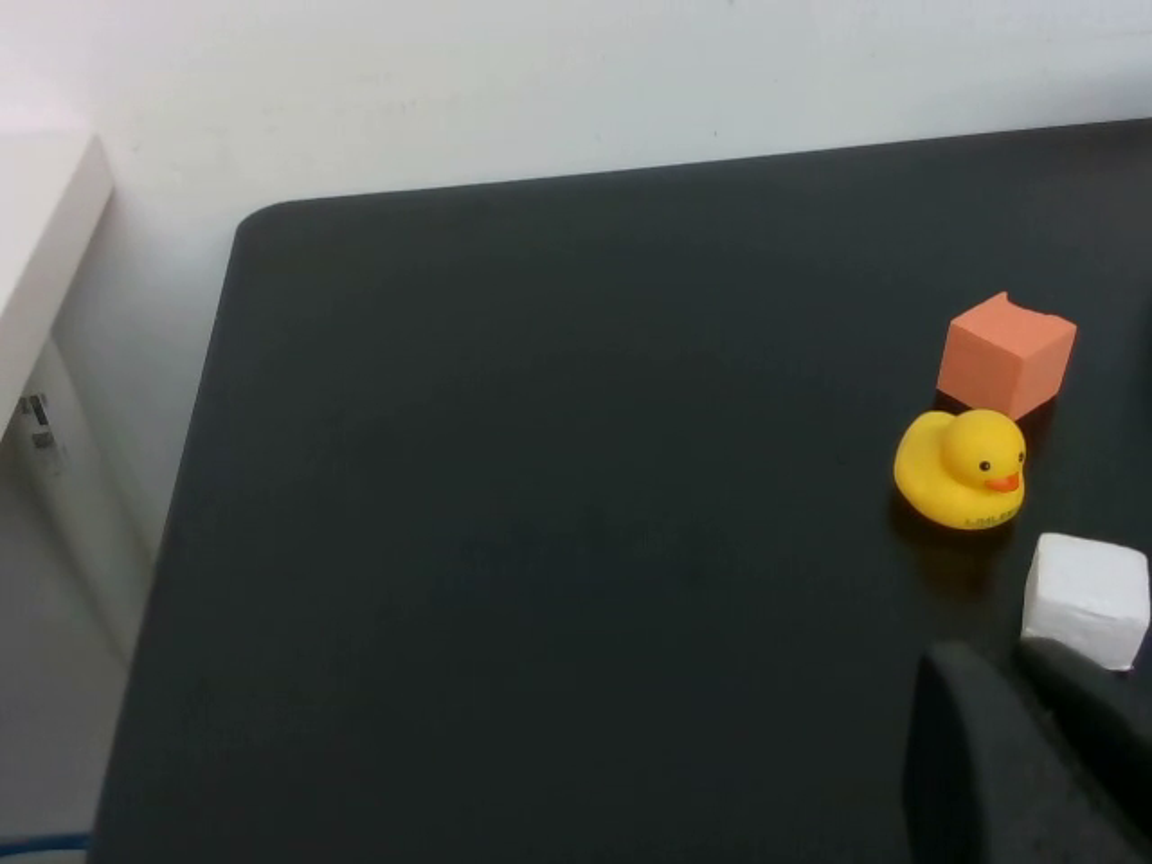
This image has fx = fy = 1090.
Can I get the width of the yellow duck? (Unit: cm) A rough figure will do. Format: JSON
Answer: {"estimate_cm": 5}
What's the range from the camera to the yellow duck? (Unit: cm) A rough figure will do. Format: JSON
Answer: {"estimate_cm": 44}
